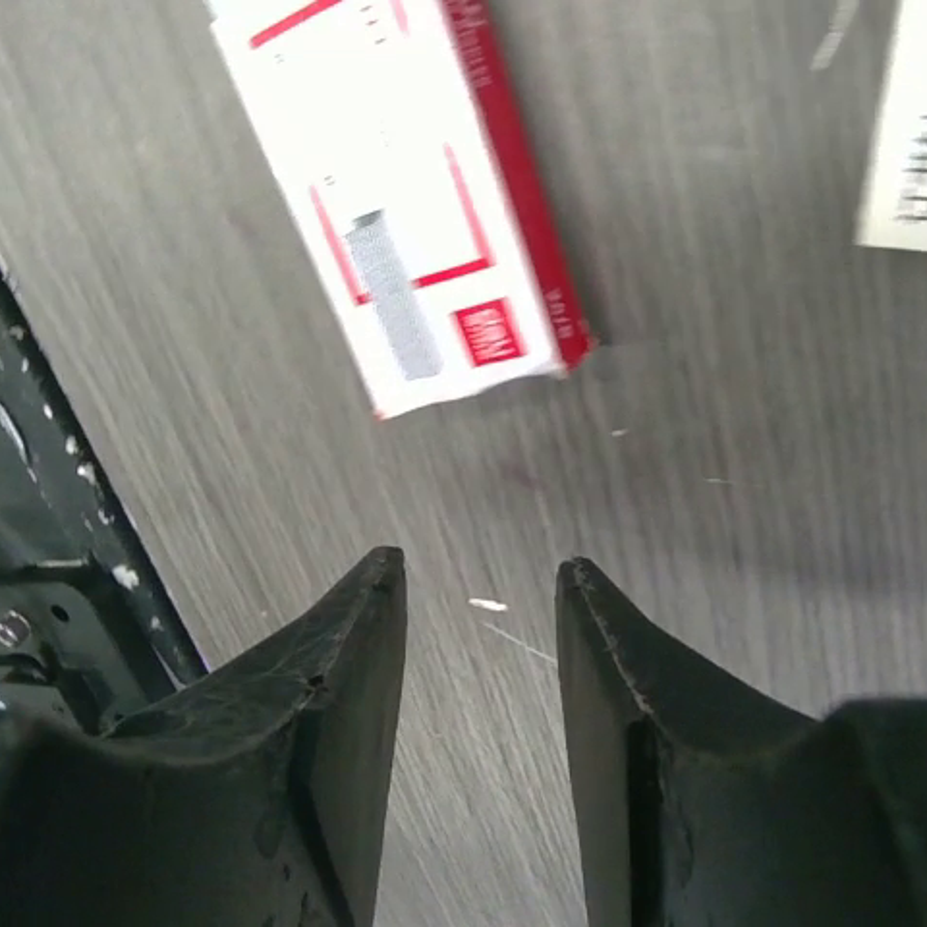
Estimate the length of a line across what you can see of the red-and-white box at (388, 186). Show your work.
Real span ≈ 3.9 cm
Endpoints: (294, 216), (526, 142)
Span in pixels = √((526 − 294)² + (216 − 142)²) = 244 px
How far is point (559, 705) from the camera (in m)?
0.193
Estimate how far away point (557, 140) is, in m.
0.130
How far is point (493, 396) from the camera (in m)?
0.158
